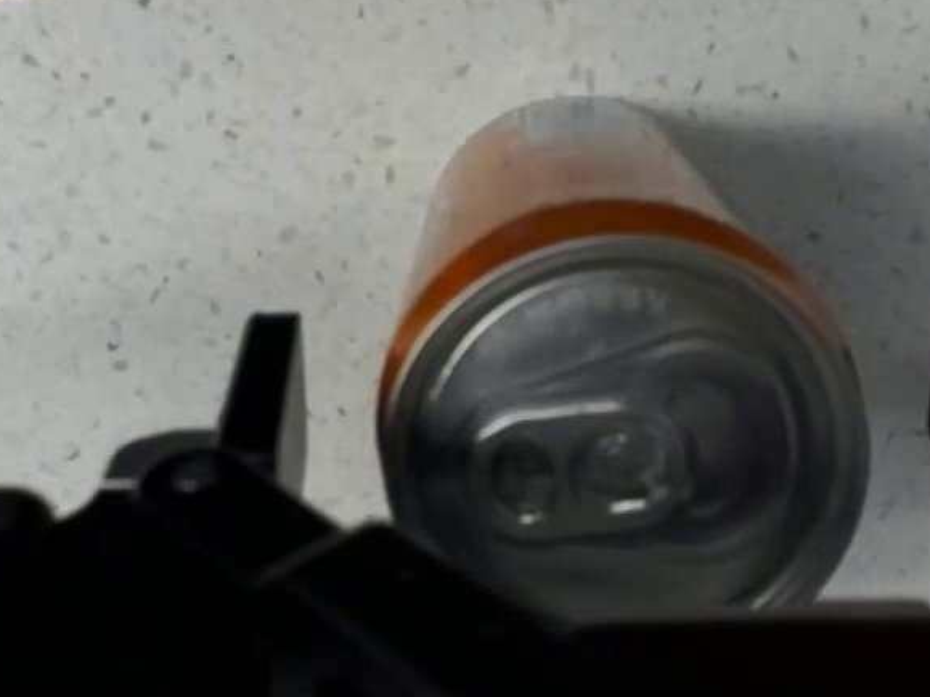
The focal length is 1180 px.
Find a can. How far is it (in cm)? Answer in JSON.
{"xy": [620, 416], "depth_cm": 12.8}
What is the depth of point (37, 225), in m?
0.240
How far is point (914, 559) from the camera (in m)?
0.241
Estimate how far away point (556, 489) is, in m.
0.130
